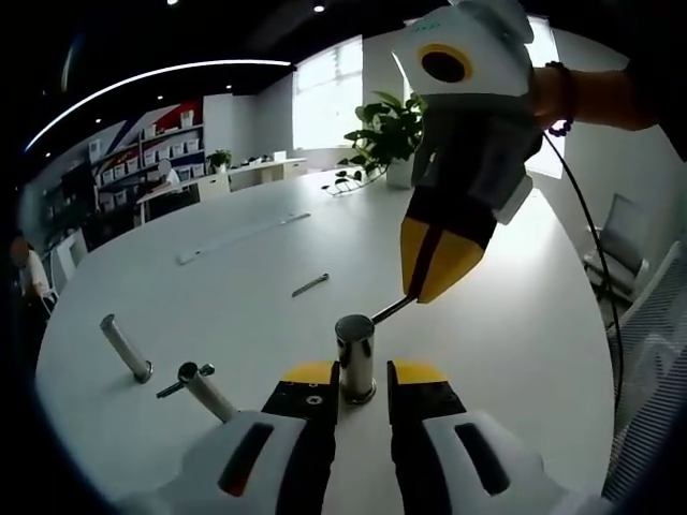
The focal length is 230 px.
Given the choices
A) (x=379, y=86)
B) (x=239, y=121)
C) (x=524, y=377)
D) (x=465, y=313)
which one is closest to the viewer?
(x=524, y=377)

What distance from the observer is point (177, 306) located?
20.7 cm

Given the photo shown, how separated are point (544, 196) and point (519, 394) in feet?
7.76

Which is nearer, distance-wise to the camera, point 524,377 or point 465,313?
point 524,377

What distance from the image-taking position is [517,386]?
0.12m

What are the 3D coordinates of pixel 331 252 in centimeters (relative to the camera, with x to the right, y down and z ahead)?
(-3.8, -1.2, 32.5)

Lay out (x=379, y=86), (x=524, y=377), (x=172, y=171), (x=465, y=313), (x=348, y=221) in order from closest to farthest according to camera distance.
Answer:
(x=524, y=377)
(x=465, y=313)
(x=348, y=221)
(x=379, y=86)
(x=172, y=171)

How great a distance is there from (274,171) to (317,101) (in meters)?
1.46

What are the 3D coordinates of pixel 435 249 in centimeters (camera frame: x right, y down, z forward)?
(4.3, -0.7, 12.2)

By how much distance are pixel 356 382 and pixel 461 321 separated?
126mm

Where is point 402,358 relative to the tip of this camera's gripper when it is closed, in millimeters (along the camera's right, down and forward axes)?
(31, 18, 49)

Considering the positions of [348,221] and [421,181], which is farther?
[348,221]

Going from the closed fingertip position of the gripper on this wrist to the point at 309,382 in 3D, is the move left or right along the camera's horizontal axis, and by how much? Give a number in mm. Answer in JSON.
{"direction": "left", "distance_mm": 23}

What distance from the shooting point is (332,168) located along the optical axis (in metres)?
3.38

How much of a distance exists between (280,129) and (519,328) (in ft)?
16.25

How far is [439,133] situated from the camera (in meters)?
0.12

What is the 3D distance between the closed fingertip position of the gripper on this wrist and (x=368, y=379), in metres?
0.02

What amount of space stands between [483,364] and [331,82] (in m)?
3.98

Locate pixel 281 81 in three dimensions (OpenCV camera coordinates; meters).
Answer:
(-1.575, -3.738, 3.417)

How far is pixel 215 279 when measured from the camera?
26.1cm

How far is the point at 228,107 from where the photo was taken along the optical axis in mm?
3662

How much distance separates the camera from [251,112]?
4.14m

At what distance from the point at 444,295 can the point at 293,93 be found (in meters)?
4.68

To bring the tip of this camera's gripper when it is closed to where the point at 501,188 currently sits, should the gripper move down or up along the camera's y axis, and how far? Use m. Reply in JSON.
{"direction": "up", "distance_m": 0.096}

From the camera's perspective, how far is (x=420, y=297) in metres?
0.13

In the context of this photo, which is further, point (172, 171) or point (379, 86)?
point (172, 171)

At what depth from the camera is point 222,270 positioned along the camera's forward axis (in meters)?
0.28
